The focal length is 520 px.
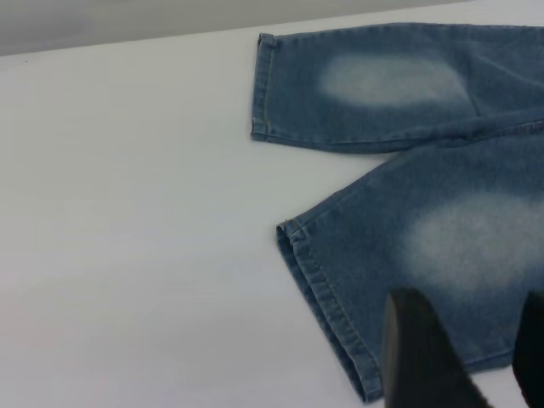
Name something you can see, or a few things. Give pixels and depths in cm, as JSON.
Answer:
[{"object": "hems", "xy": [262, 89], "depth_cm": 62.6}]

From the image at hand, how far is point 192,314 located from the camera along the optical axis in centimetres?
46.2

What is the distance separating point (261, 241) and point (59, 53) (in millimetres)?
390

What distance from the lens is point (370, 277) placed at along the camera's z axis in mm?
478

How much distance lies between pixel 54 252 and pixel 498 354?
40.6cm

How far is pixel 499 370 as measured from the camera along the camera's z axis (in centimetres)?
43.2

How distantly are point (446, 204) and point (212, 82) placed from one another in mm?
316

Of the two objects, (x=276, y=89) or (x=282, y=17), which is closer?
(x=276, y=89)

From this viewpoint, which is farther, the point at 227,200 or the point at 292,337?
the point at 227,200

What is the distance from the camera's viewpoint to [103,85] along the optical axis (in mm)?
638

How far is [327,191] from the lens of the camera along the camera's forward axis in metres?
0.542

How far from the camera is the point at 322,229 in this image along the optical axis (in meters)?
0.504

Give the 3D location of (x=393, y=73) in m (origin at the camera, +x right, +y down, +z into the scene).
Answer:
(0.138, -0.164, 0.625)

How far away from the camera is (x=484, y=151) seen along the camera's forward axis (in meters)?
0.548

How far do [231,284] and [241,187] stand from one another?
4.49 inches

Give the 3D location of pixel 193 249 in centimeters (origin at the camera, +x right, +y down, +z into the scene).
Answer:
(-8.1, 3.8, 50.1)

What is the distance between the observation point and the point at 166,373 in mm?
431

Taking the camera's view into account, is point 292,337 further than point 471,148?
No
